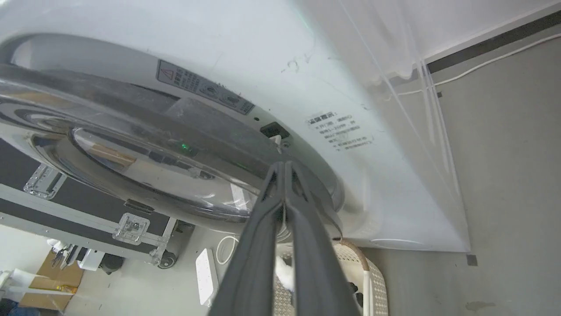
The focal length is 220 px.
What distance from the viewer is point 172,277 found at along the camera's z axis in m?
1.14

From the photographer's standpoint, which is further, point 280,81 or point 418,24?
point 418,24

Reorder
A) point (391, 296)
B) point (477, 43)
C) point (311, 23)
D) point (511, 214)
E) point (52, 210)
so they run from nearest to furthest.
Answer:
point (311, 23), point (511, 214), point (391, 296), point (477, 43), point (52, 210)

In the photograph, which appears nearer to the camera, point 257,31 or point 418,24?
point 257,31

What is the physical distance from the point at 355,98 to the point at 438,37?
0.65 meters

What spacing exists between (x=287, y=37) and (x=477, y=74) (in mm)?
742

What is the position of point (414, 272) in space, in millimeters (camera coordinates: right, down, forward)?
(299, 256, 463)

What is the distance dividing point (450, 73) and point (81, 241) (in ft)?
4.50

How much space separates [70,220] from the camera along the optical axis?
0.74 meters

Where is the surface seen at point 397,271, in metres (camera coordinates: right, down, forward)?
(0.273, 0.264, 0.485)

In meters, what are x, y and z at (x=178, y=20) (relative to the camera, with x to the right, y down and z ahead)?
(-0.050, -0.068, 0.106)

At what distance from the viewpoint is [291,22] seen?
0.10 metres

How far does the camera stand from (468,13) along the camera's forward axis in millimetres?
495

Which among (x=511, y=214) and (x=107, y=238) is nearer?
(x=511, y=214)

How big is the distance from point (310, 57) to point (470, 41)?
70.9 centimetres

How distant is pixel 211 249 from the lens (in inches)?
40.70

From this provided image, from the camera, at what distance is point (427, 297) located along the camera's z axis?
425 millimetres

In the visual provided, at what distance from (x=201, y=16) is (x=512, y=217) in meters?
0.60

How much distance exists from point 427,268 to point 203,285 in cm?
85.2

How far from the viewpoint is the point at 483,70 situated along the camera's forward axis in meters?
0.56

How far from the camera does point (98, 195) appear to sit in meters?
0.81

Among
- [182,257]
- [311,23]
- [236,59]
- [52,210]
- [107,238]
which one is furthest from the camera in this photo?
[182,257]

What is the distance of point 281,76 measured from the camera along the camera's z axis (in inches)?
4.84
